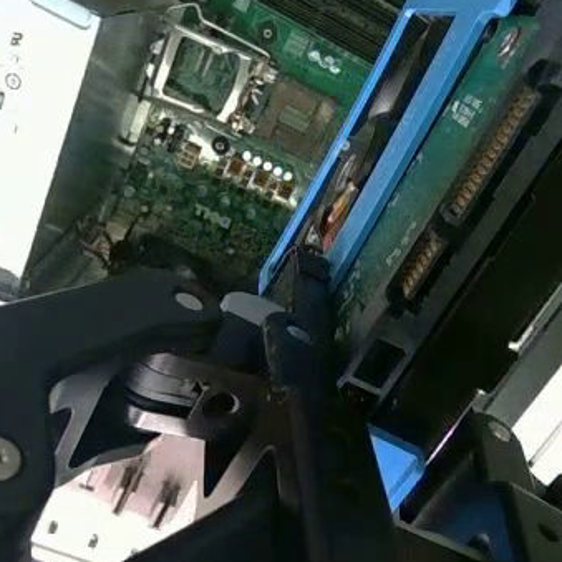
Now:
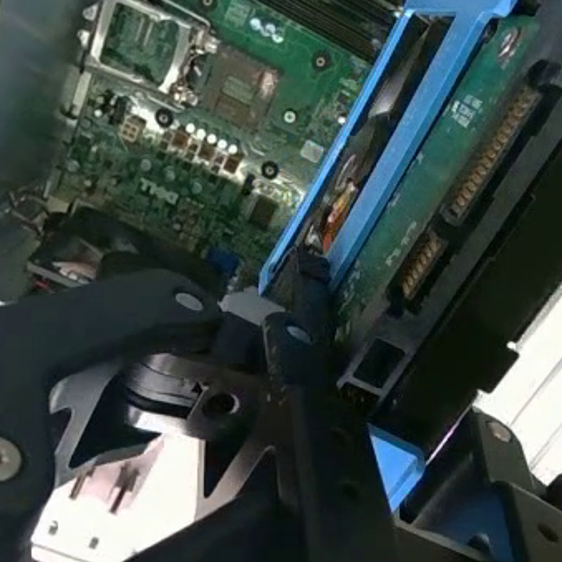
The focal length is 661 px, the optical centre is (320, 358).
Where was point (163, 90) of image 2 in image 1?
[221, 119]
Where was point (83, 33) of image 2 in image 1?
[149, 66]
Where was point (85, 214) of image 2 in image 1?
[147, 242]
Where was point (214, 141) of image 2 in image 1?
[270, 168]
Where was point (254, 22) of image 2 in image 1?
[313, 54]
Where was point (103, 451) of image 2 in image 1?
on the gripper
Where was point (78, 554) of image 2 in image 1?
out of view
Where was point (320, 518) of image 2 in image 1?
on the gripper
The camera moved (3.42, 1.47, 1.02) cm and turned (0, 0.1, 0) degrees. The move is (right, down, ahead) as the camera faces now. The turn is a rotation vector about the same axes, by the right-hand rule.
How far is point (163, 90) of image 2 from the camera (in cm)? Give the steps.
Match in image 1: (221, 119)
Lens distortion: small
Corrected for the turn = (221, 119) rotated by (0, -0.1, 0) degrees = (220, 119)
Shift in x = 220 - 163 = 57 px
Pixels from centre = 220 - 320 = -100 px
Depth = (focal length · move right - pixels from centre · move ahead) / shift = (661 · 3.42 - (-100) · 1.02) / 57 = (2260.62 - (-102)) / 57 = 2362.62 / 57 = 41.4 cm
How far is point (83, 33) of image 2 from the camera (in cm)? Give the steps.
Match in image 1: (149, 66)
Lens distortion: small
Corrected for the turn = (149, 66) rotated by (0, -0.1, 0) degrees = (148, 66)
Shift in x = 148 - 83 = 65 px
Pixels from centre = 148 - 320 = -172 px
Depth = (focal length · move right - pixels from centre · move ahead) / shift = (661 · 3.42 - (-172) · 1.02) / 65 = (2260.62 - (-175.44)) / 65 = 2436.06 / 65 = 37.5 cm
